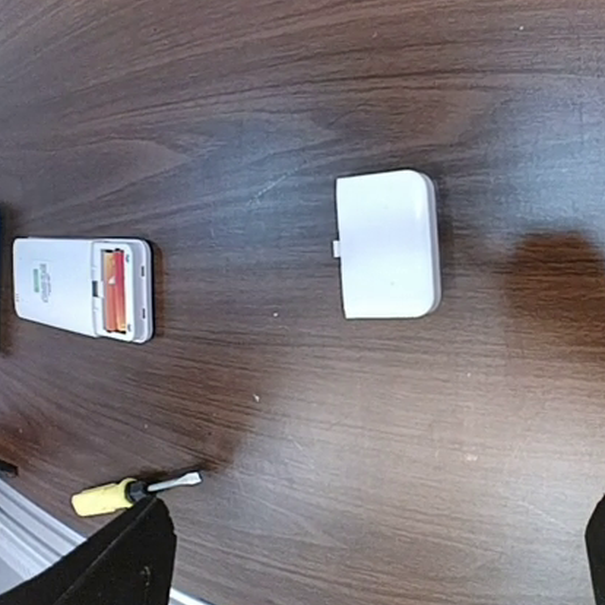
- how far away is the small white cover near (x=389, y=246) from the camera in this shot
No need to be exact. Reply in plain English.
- The small white cover near (x=389, y=246) has a depth from the camera of 7 inches.
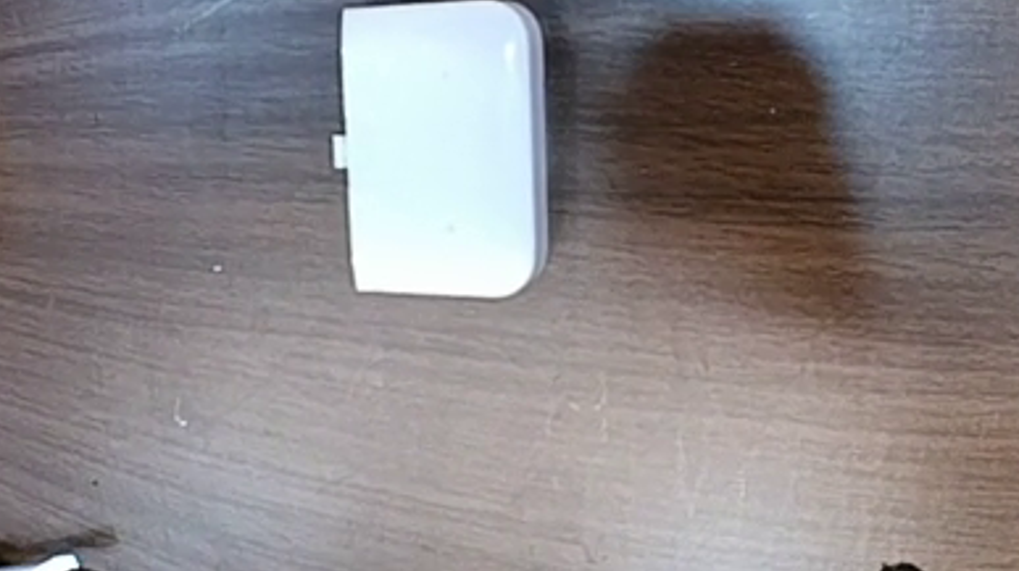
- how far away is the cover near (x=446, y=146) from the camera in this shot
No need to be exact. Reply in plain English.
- The cover near (x=446, y=146) has a depth from the camera of 6 inches.
